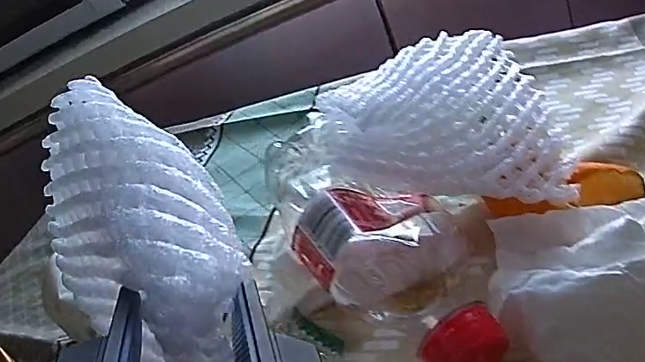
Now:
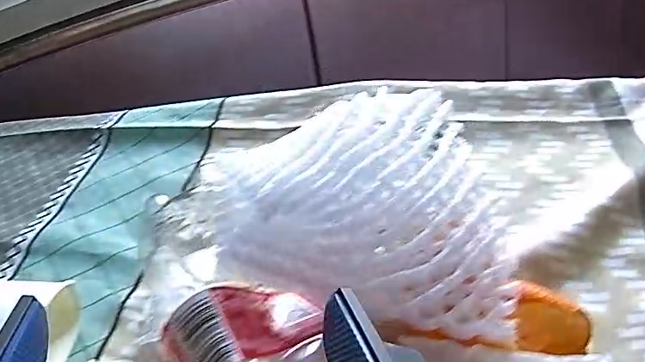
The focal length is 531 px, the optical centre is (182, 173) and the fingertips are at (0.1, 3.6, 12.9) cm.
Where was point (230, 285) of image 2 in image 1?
[343, 186]
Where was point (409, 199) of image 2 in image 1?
[474, 101]
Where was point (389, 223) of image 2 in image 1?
[461, 120]
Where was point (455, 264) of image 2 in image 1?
[517, 142]
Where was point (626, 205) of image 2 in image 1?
out of view
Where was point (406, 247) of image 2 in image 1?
[477, 135]
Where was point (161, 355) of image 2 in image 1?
[293, 262]
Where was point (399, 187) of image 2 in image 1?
[464, 93]
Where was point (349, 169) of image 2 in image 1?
[423, 85]
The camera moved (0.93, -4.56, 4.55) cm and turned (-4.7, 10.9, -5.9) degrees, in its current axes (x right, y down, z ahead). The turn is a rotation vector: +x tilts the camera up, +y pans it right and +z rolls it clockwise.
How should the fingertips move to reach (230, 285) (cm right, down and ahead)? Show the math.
In image 1: (343, 186)
Lens distortion: small
Corrected for the turn = (343, 186) rotated by (4.7, -10.9, 5.9) degrees = (238, 153)
Parallax in y = 153 - 285 = -132 px
Pixels from centre = 153 - 173 = -20 px
Depth = (focal length * move down - pixels from centre * move ahead) / parallax = (531 * (-4.56) - (-20) * 4.55) / (-132) = (-2421.36 - (-91)) / (-132) = -2330.36 / (-132) = 17.7 cm
Right of the camera = (x - centre x) * depth / focal length = (230 - 182) * 17.7 / 531 = 1.6 cm
Down from the camera = (y - centre y) * depth / focal length = (285 - 173) * 17.7 / 531 = 3.7 cm
From the fingertips = (right, down, depth) - fingertips = (1.6, 3.7, 17.7) - (0.1, 3.6, 12.9) = (1.5, 0.1, 4.8) cm
Between the fingers? no
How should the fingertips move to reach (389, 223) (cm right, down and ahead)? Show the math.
In image 1: (461, 120)
Lens distortion: noticeable, but triangulation still works here
Corrected for the turn = (461, 120) rotated by (4.7, -10.9, 5.9) degrees = (350, 103)
Parallax in y = 103 - 223 = -120 px
Pixels from centre = 103 - 173 = -70 px
Depth = (focal length * move down - pixels from centre * move ahead) / parallax = (531 * (-4.56) - (-70) * 4.55) / (-120) = (-2421.36 - (-318.5)) / (-120) = -2102.86 / (-120) = 17.5 cm
Right of the camera ≈ 7.2 cm
Down from the camera ≈ 1.8 cm
From the fingertips = (right, down, depth) - fingertips = (7.2, 1.8, 17.5) - (0.1, 3.6, 12.9) = (7.1, -1.8, 4.6) cm
Between the fingers? no
